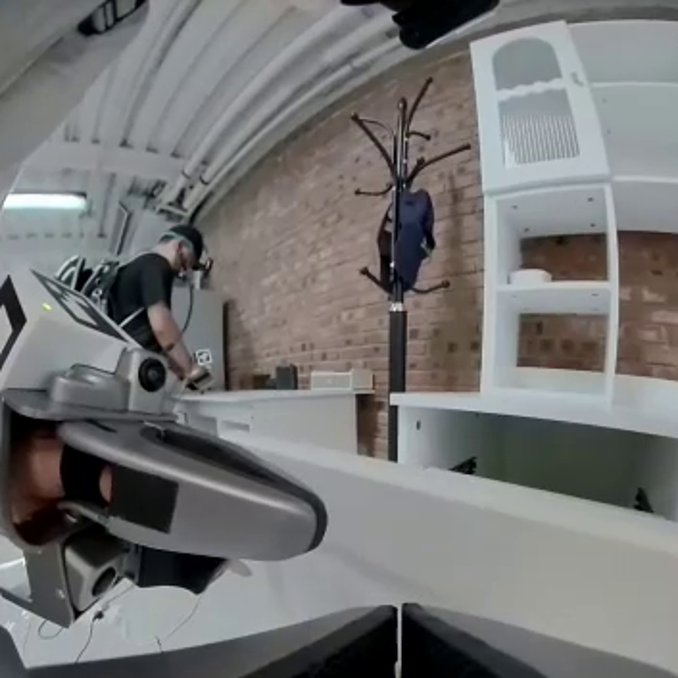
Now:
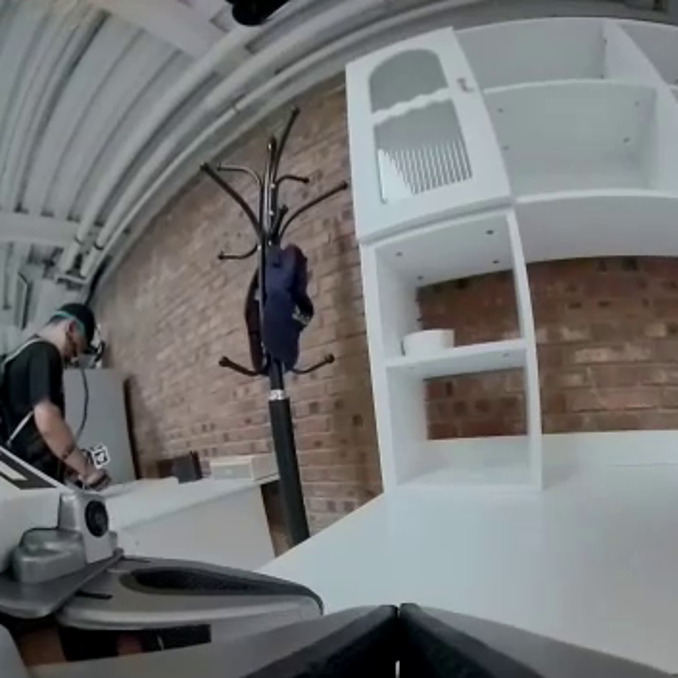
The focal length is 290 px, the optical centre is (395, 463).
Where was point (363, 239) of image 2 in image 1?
[487, 191]
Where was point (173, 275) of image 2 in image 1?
[283, 211]
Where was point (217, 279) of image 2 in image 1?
[330, 216]
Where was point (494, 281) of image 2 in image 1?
[589, 241]
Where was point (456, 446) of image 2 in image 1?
[541, 374]
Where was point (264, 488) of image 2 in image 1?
[359, 398]
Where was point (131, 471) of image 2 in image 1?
[223, 383]
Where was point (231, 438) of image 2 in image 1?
[329, 357]
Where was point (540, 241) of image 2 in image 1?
[631, 213]
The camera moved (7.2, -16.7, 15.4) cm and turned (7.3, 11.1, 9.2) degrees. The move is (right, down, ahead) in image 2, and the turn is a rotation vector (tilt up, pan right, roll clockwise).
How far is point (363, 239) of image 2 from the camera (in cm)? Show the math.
Match in image 1: (487, 191)
Lens distortion: too large to triangulate
Depth ≈ 49.8 cm
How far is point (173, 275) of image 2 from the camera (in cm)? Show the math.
Match in image 1: (283, 211)
Lens distortion: too large to triangulate
Depth ≈ 126.8 cm
